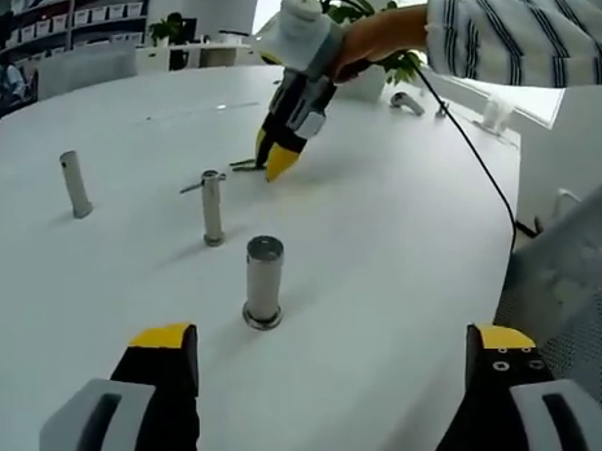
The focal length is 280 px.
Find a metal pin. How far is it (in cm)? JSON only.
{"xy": [264, 258], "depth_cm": 13.2}
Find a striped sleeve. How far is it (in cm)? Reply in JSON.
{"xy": [474, 27], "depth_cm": 20.1}
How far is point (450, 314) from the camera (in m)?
0.201
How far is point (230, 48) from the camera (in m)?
2.652
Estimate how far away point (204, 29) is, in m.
3.876
